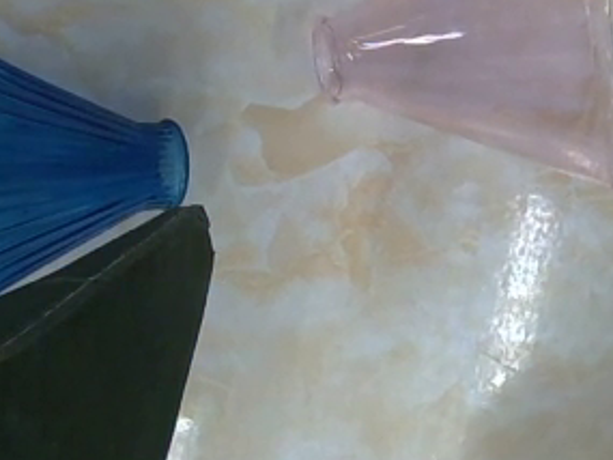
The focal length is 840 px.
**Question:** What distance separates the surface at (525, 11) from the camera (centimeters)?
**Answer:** 31.9

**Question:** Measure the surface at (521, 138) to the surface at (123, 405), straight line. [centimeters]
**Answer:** 23.8

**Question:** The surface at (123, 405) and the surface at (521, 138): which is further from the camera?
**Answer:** surface at (521, 138)

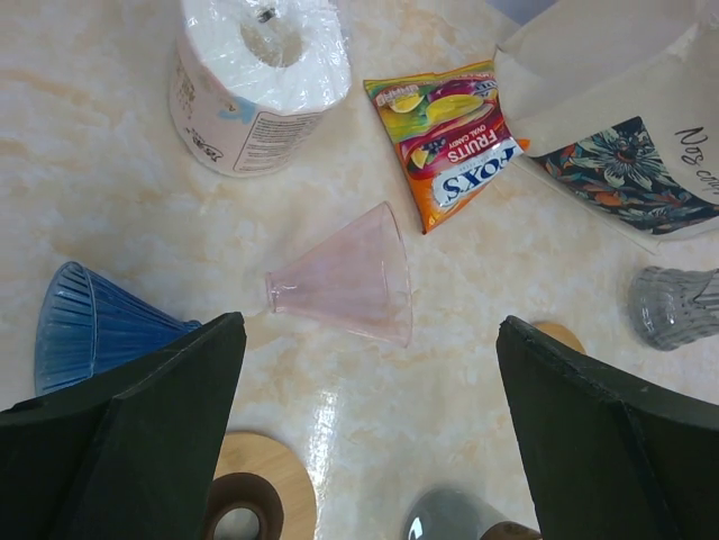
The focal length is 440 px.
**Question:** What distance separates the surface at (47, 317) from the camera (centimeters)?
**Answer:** 27.0

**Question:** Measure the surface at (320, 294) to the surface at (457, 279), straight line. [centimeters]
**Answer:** 14.8

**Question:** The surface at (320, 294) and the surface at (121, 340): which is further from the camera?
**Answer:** surface at (320, 294)

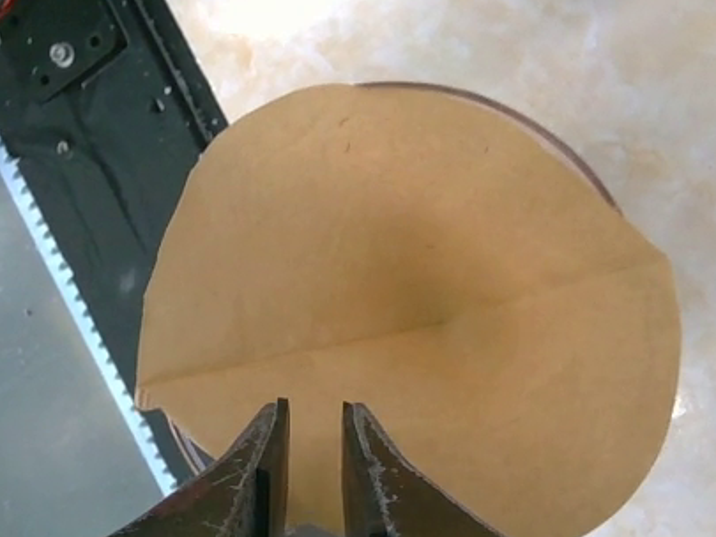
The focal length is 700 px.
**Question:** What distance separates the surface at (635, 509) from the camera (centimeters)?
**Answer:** 35.3

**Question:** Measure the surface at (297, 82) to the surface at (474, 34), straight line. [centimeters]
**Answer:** 9.5

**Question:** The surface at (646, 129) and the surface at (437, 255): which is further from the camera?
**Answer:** surface at (646, 129)

